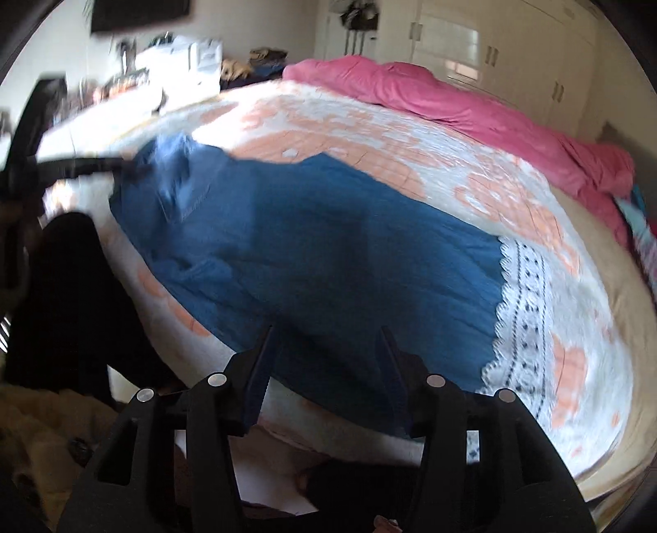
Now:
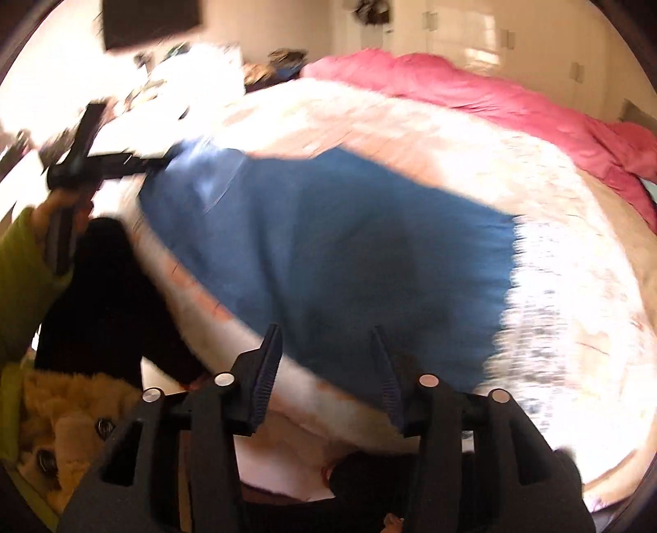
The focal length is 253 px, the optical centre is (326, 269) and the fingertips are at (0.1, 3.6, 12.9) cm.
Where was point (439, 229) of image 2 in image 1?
[427, 246]
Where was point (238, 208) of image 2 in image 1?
[217, 213]
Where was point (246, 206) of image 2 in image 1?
[226, 210]
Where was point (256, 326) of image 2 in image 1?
[228, 341]
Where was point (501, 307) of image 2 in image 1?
[491, 322]
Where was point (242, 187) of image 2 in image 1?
[222, 191]
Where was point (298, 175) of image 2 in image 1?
[279, 181]
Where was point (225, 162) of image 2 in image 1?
[204, 162]
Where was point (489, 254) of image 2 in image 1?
[475, 272]
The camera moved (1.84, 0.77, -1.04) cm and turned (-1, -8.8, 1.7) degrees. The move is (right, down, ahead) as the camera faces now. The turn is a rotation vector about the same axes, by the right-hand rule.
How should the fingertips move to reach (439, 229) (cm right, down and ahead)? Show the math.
Same point in image 1: (427, 246)
Lens distortion: too large to triangulate
Estimated depth ≈ 20.8 cm
Right of the camera ≈ 10.1 cm
Down from the camera ≈ -3.6 cm
Offset = (right, down, depth) - fingertips = (10.1, -3.6, 20.8) - (0.1, 3.6, 12.9) = (10.0, -7.2, 7.9) cm
Between the fingers? no
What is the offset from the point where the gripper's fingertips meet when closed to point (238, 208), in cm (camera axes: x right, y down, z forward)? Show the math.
Same point in image 1: (217, 213)
Lens distortion: too large to triangulate
Estimated depth ≈ 23.9 cm
Right of the camera ≈ -8.9 cm
Down from the camera ≈ -6.2 cm
Offset = (right, down, depth) - fingertips = (-8.9, -6.2, 23.9) - (0.1, 3.6, 12.9) = (-9.0, -9.8, 11.0) cm
Between the fingers? no
